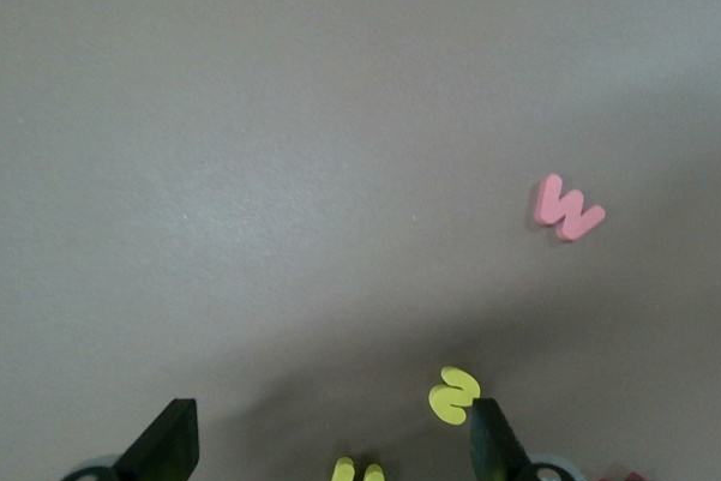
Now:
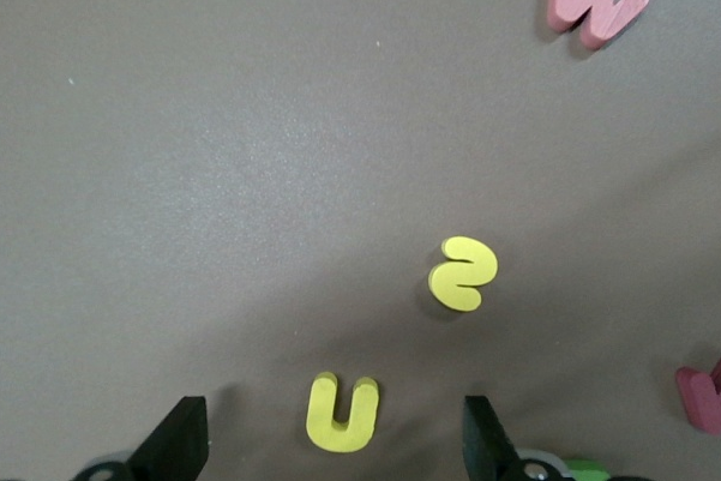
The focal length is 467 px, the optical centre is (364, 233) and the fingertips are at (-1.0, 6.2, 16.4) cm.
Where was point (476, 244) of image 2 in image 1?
[467, 375]
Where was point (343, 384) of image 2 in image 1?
[357, 468]
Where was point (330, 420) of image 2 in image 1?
out of view
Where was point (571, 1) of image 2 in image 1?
[552, 209]
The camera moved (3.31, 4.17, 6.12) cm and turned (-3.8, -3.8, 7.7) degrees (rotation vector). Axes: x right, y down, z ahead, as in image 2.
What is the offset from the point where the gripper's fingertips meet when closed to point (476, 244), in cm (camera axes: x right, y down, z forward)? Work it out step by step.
Match in image 1: (467, 375)
Lens distortion: small
With the camera's turn undone = (467, 375) rotated by (3.8, 3.8, -7.7) degrees = (514, 327)
Parallax in y = 327 − 244 = 83 px
Pixels from centre = 327 − 233 = 94 px
Depth = (focal length × move down − pixels from centre × move ahead) ÷ parallax = (467 × 4.17 − 94 × 6.12) ÷ 83 = (1947.39 − 575.28) ÷ 83 = 1372.11 ÷ 83 = 16.5 cm
Right of the camera = (x − centre x) × depth ÷ focal length = (476 − 364) × 16.5 ÷ 467 = 4.0 cm
Down from the camera = (y − centre y) × depth ÷ focal length = (244 − 233) × 16.5 ÷ 467 = 0.4 cm
From the fingertips = (right, down, depth) − fingertips = (4.0, 0.4, 16.5) − (-1.0, 6.2, 16.4) = (5.0, -5.8, 0.1) cm
Would closing now pinch that exact spot? no
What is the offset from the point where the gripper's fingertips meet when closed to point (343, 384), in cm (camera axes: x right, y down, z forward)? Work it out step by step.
Match in image 1: (357, 468)
Lens distortion: small
With the camera's turn undone = (357, 468) rotated by (3.8, 3.8, -7.7) degrees = (416, 428)
Parallax in x = 416 − 343 = 73 px
Pixels from centre = 416 − 364 = 52 px
Depth = (focal length × move right − pixels from centre × move ahead) ÷ parallax = (467 × 3.31 − 52 × 6.12) ÷ 73 = (1545.77 − 318.24) ÷ 73 = 1227.53 ÷ 73 = 16.8 cm
Right of the camera = (x − centre x) × depth ÷ focal length = (343 − 364) × 16.8 ÷ 467 = -0.8 cm
Down from the camera = (y − centre y) × depth ÷ focal length = (384 − 233) × 16.8 ÷ 467 = 5.4 cm
From the fingertips = (right, down, depth) − fingertips = (-0.8, 5.4, 16.8) − (-1.0, 6.2, 16.4) = (0.2, -0.8, 0.4) cm
Would closing now pinch that exact spot? yes
